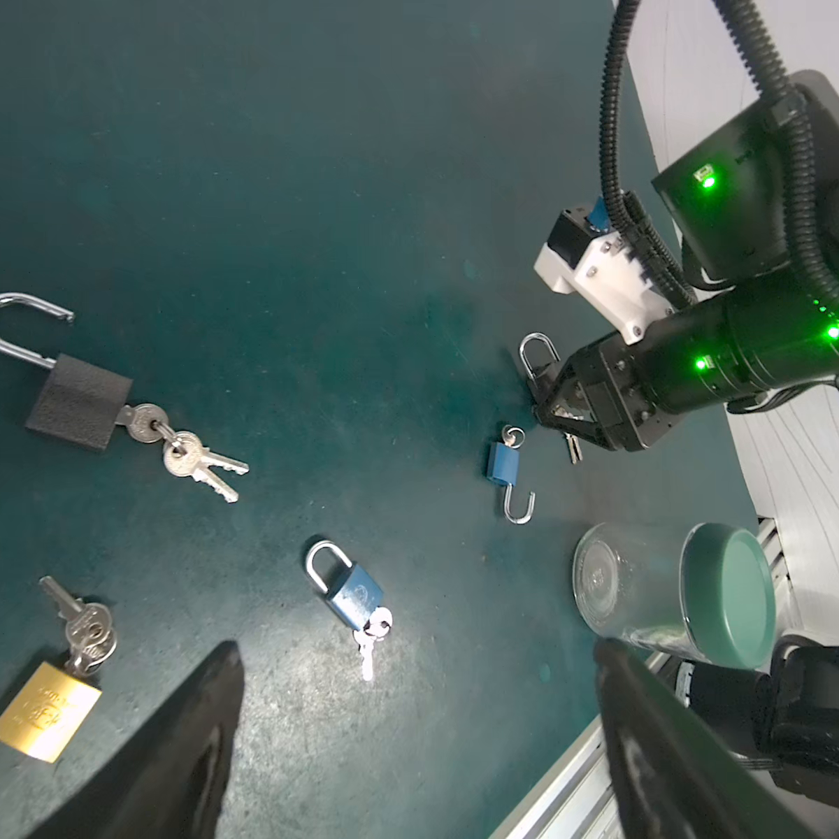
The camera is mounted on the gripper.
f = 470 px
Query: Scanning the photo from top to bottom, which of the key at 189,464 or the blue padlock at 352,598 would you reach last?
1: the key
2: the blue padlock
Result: 2: the blue padlock
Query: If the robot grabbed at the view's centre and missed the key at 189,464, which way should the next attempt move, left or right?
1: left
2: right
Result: 1: left
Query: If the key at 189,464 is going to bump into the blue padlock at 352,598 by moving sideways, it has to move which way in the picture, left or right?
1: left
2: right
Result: 2: right
